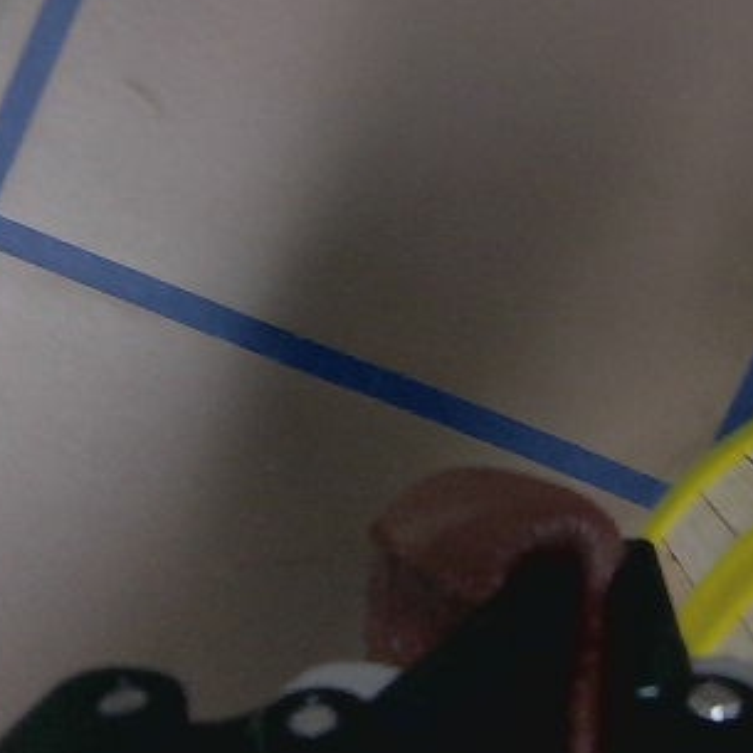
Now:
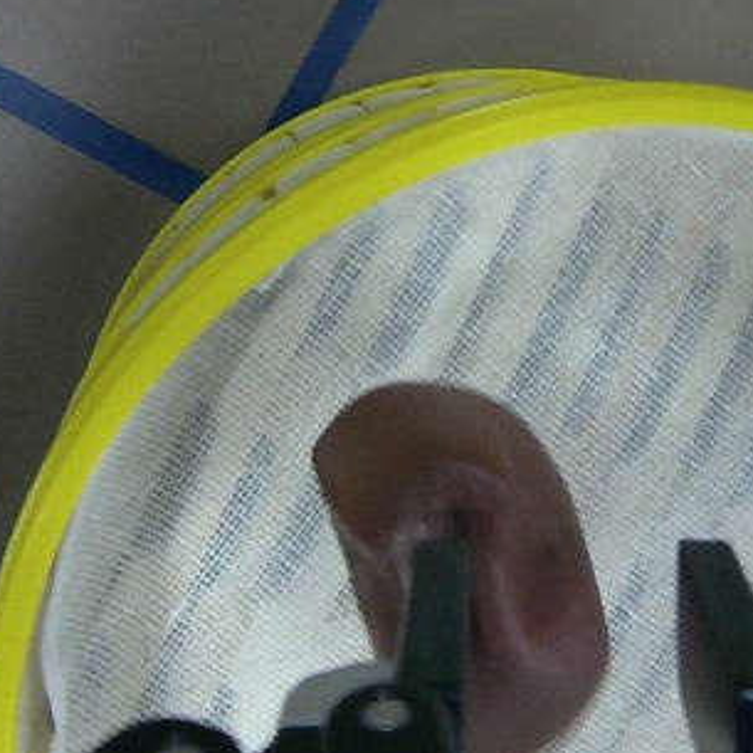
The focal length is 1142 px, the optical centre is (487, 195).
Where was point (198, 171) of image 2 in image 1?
[663, 482]
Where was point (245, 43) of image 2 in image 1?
[693, 375]
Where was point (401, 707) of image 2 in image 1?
on the gripper
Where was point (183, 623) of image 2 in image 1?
out of view
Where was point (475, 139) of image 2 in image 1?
out of view
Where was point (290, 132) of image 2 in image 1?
out of view
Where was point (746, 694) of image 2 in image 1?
on the gripper
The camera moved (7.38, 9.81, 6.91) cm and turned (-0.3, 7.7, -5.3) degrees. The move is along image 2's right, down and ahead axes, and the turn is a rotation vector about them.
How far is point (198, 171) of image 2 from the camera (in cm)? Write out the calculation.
Same point in image 1: (663, 482)
Lens distortion: small
With the camera's turn undone = (663, 482) rotated by (0.3, -7.7, 5.3) degrees = (482, 481)
Shift in y = 481 − 171 = 310 px
Pixels from centre = 481 − 195 = 286 px
Depth = (focal length × move down − pixels from centre × move ahead) ÷ shift = (1142 × 9.81 − 286 × 6.91) ÷ 310 = (11203.02 − 1976.26) ÷ 310 = 9226.76 ÷ 310 = 29.8 cm
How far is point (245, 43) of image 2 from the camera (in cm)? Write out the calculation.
Same point in image 1: (693, 375)
Lens distortion: small
With the camera's turn undone = (693, 375) rotated by (0.3, -7.7, 5.3) degrees = (521, 377)
Shift in y = 377 − 43 = 334 px
Pixels from centre = 377 − 195 = 182 px
Depth = (focal length × move down − pixels from centre × move ahead) ÷ shift = (1142 × 9.81 − 182 × 6.91) ÷ 334 = (11203.02 − 1257.62) ÷ 334 = 9945.4 ÷ 334 = 29.8 cm
